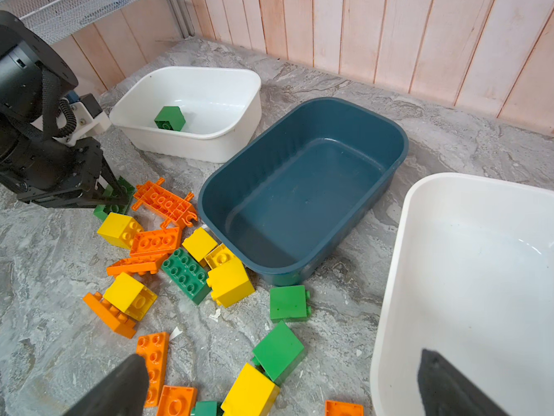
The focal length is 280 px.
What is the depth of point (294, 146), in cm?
41.3
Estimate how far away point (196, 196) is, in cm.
42.2
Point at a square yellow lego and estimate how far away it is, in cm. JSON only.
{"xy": [253, 393], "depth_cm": 23.8}
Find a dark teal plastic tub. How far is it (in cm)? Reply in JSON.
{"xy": [284, 201], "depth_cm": 38.1}
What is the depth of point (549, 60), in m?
0.36
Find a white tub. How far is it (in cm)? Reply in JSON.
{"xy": [214, 95], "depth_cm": 52.7}
